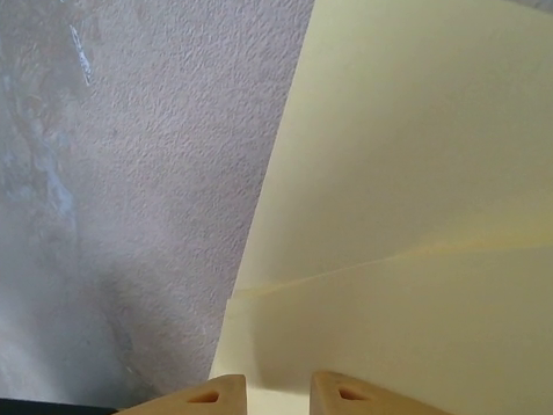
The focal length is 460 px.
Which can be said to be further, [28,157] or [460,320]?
[28,157]

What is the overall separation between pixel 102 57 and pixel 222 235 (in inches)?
1.79

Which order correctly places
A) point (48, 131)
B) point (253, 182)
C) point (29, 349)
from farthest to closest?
point (29, 349) > point (48, 131) > point (253, 182)

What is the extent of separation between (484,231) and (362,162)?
0.02 meters

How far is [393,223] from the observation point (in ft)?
0.22

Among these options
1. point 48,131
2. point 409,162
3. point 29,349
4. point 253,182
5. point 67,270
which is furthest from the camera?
point 29,349

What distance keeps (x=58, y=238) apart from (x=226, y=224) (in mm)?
72

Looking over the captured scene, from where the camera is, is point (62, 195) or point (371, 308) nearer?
point (371, 308)

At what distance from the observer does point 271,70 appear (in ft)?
0.24

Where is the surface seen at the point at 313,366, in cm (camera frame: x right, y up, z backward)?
(0.7, -3.1, -8.7)

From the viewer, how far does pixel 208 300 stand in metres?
0.10

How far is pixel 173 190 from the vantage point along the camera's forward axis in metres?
0.10

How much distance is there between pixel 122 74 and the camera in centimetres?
9.5

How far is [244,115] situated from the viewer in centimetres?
8.0

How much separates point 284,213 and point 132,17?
0.05m

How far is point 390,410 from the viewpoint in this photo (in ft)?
0.24

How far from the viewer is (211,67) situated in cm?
8.1

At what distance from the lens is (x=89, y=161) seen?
113 millimetres

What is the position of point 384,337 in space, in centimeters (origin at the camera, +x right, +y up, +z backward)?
(1.8, -2.2, -7.5)

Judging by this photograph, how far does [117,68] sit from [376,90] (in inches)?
2.30

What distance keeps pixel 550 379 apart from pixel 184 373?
0.288 ft

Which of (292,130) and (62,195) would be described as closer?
(292,130)

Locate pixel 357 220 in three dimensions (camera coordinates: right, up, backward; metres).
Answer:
(0.013, -0.002, -0.071)
